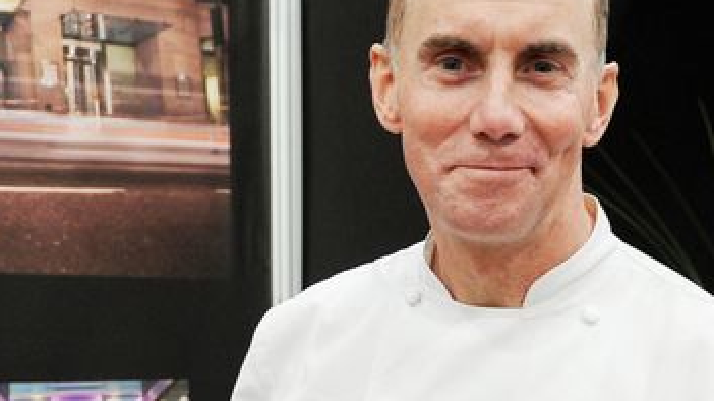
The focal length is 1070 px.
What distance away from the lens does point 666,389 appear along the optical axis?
108 centimetres

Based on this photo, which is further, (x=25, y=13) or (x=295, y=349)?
(x=25, y=13)

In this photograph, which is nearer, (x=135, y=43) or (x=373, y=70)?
(x=373, y=70)

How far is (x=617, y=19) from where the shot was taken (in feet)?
7.40

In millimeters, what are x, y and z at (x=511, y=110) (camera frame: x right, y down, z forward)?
(150, -86, 1058)

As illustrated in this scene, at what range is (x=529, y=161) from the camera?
108 centimetres

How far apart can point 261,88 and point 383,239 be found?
354 millimetres

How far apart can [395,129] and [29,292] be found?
740mm

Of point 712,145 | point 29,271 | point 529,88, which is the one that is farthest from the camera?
point 712,145

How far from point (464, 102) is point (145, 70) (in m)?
0.82

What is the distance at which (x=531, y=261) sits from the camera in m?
1.16

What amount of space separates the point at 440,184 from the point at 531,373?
0.74 ft

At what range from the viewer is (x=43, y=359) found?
1.64 metres

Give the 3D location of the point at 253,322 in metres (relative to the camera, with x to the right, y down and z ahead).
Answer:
(-0.18, 0.21, 1.84)

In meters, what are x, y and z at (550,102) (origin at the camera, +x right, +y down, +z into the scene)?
(0.19, -0.10, 1.08)

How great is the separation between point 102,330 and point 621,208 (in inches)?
43.6

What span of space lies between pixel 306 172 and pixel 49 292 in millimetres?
511

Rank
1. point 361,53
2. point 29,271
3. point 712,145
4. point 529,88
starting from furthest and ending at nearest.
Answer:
point 712,145 > point 361,53 > point 29,271 > point 529,88

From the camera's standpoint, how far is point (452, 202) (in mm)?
1094

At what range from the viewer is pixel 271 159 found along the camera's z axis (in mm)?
1872

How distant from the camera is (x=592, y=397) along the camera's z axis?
1.09 metres

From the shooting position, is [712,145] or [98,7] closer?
[98,7]

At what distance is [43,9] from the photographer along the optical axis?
1.67 m
